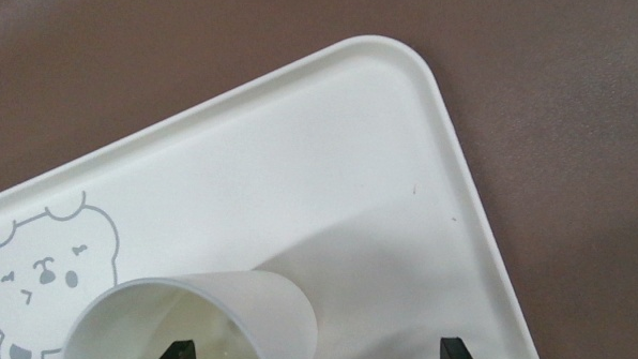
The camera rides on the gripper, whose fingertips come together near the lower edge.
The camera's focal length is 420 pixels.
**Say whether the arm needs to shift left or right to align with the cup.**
left

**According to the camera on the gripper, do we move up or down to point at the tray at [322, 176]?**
up

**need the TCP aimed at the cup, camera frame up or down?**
up

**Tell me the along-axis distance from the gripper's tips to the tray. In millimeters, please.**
approximately 48 millimetres

